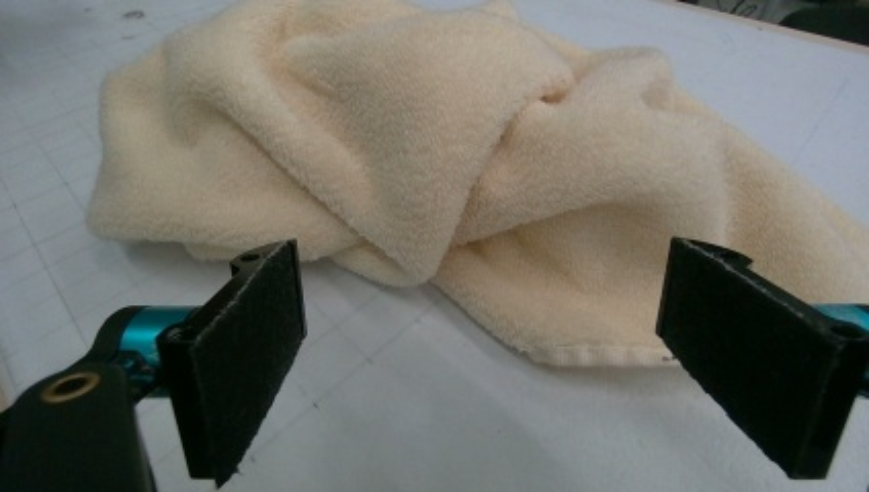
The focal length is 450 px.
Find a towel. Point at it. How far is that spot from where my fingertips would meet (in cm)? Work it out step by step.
Where the fingertips would meet: at (469, 271), depth ≈ 11.2 cm
Towel: at (462, 185), depth ≈ 14.2 cm
Forward = object depth − fingertip depth = 14.2 − 11.2 = 3.0 cm
Right of the fingertips ≈ 0.0 cm
Down from the fingertips ≈ -2.6 cm
Distance = √(forward² + right² + down²) = √(3.0² + 0.0² + (-2.6)²) = 4.0 cm
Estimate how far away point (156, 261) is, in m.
0.193
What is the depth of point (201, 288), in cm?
18.2
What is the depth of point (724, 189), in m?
0.144
